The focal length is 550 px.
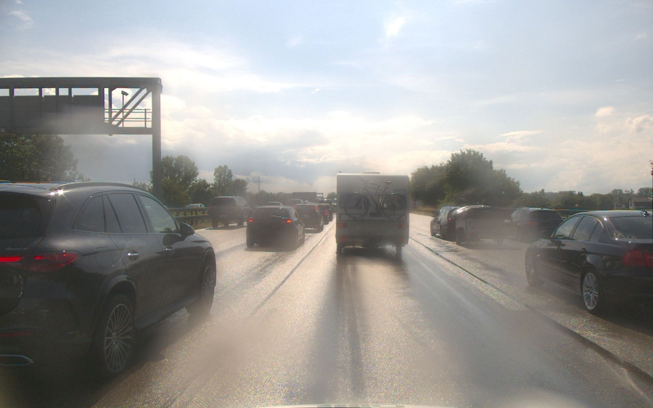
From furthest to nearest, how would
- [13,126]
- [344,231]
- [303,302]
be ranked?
1. [13,126]
2. [344,231]
3. [303,302]

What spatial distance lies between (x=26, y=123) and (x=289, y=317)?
29.7 metres

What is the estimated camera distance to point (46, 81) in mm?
30153

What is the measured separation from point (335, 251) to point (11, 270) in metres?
14.6

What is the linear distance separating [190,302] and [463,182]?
240 ft

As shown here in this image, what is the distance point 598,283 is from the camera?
780cm

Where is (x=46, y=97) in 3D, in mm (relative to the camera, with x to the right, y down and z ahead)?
(-16100, -5547, 31005)

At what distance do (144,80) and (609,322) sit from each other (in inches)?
1098

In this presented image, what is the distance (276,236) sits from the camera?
707 inches

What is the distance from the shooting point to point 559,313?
25.7ft

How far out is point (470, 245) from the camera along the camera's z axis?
67.7 ft

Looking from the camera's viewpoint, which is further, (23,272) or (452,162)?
(452,162)

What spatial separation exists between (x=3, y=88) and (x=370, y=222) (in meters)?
25.1

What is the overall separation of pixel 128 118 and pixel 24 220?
2898 centimetres

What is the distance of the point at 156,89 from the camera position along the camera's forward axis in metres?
29.9

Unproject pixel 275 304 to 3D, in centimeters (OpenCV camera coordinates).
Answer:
(-86, 151, 832)

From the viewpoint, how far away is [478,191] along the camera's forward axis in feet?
247

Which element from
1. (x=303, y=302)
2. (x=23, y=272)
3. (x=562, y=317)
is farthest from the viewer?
(x=303, y=302)

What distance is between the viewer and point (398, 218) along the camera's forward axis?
15.7m

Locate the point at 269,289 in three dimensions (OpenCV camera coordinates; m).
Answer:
(-1.12, 1.51, 9.83)

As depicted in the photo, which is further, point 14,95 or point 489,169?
point 489,169

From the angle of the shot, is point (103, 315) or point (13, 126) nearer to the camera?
point (103, 315)

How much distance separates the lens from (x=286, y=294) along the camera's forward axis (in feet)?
30.1
